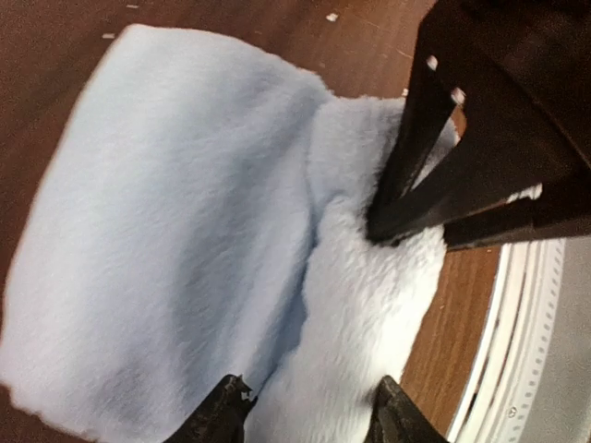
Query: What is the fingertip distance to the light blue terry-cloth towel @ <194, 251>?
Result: 2.6 inches
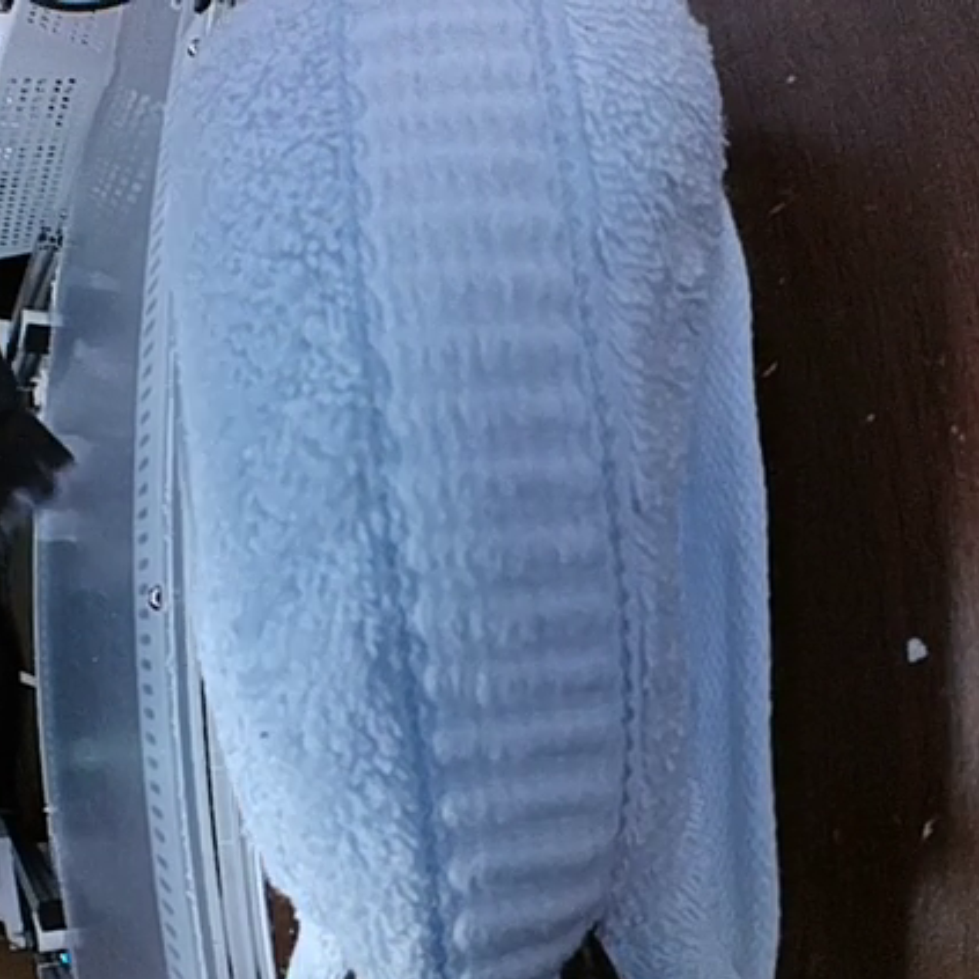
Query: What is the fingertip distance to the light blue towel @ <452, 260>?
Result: 3.3 inches
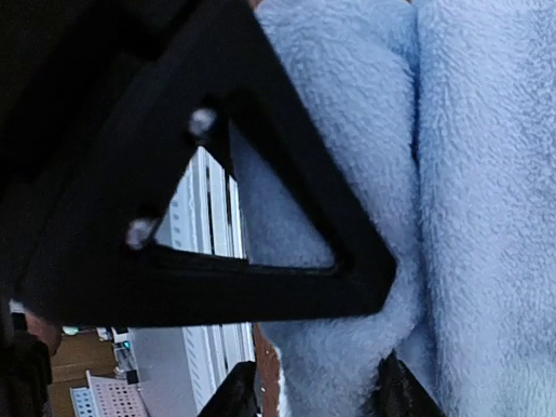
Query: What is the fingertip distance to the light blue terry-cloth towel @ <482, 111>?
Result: 3.2 inches
